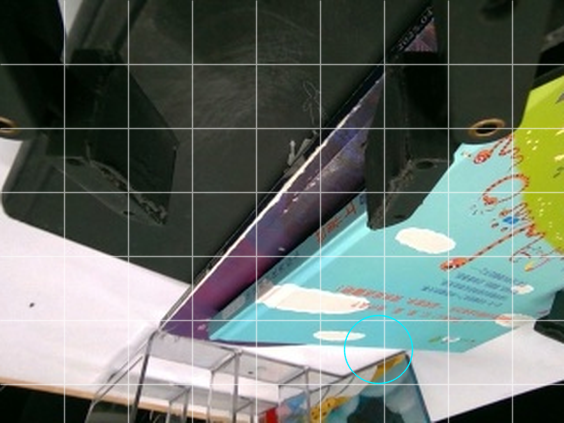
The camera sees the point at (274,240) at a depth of 17 cm.
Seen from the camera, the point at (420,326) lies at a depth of 26 cm.
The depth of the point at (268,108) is 13 cm.
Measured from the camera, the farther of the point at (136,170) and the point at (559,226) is the point at (559,226).
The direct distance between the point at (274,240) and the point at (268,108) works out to 6 cm.
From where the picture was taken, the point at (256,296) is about 18 cm away.
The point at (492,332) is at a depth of 31 cm.
